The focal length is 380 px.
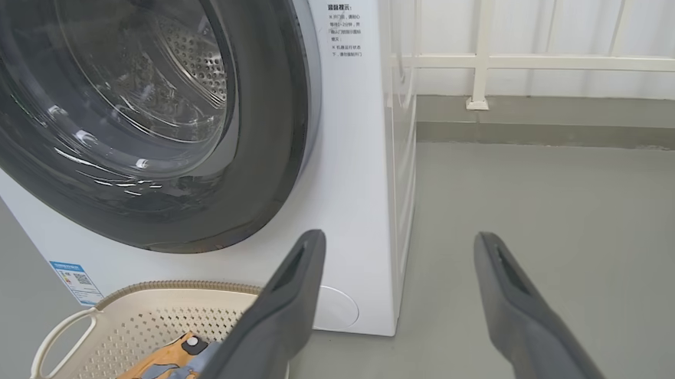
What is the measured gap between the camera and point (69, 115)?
0.495 metres

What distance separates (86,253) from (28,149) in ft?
0.654

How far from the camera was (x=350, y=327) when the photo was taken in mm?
571

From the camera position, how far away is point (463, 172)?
97.3cm

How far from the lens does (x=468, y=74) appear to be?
3.777 feet

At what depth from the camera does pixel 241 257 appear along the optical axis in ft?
1.764

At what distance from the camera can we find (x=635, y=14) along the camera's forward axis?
0.933 meters

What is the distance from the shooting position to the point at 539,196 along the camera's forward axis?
0.845 meters

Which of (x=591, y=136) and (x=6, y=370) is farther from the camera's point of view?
(x=591, y=136)

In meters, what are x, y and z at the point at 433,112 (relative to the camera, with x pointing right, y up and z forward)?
(0.298, 0.244, 1.150)

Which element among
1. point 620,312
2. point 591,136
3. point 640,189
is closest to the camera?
point 620,312

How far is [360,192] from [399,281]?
8.00 inches

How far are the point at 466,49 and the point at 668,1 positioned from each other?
0.563m

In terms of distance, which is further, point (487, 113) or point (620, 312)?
point (487, 113)

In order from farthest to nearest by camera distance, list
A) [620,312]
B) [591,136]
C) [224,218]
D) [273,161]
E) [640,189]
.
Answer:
[591,136] → [640,189] → [620,312] → [224,218] → [273,161]

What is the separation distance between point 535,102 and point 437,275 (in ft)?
2.632

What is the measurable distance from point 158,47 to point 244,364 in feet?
1.528

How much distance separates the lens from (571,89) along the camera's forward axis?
1159 millimetres

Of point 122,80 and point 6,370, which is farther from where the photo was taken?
point 6,370

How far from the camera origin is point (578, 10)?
38.18 inches

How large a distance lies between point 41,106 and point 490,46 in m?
1.074

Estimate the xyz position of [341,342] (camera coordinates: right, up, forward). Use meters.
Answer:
(0.006, -0.237, 0.595)

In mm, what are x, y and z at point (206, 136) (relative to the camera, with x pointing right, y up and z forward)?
(-157, 64, 475)
